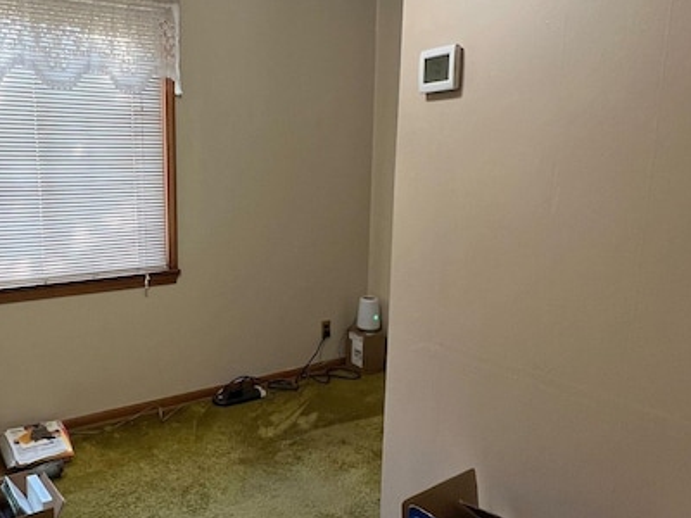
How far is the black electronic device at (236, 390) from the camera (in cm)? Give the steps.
Edges: (212, 400), (266, 388)
True size ≈ 31.6 cm
Size in pixels = √((266 - 212)² + (400 - 388)²) = 55 px
Focal length ≈ 610 px
Depth = focal length · true size / size in pixels = 610 · 31.6 / 55 = 350.5 cm
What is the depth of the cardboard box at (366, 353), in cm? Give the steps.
Edges: (366, 332), (366, 374)
True size ≈ 27.0 cm
Size in pixels = 374 - 332 = 42 px
Depth = focal length · true size / size in pixels = 610 · 27.0 / 42 = 392.1 cm
